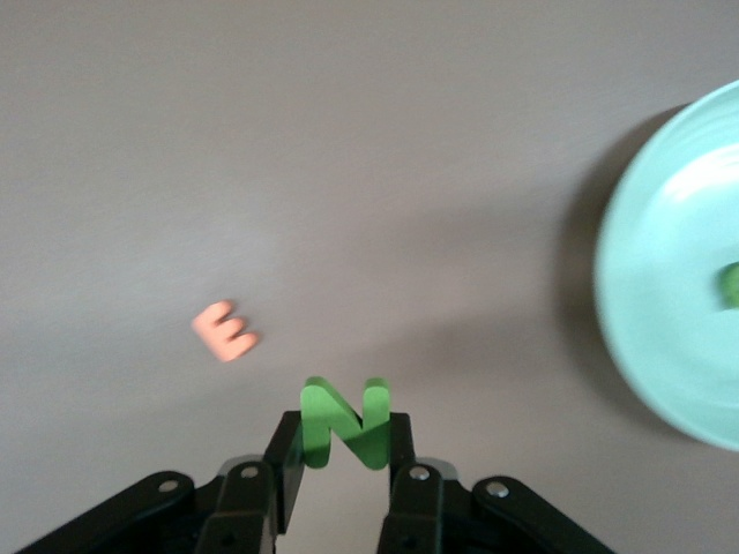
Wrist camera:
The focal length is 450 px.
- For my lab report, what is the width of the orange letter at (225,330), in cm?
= 3.5
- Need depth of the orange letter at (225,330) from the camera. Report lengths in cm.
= 25.3
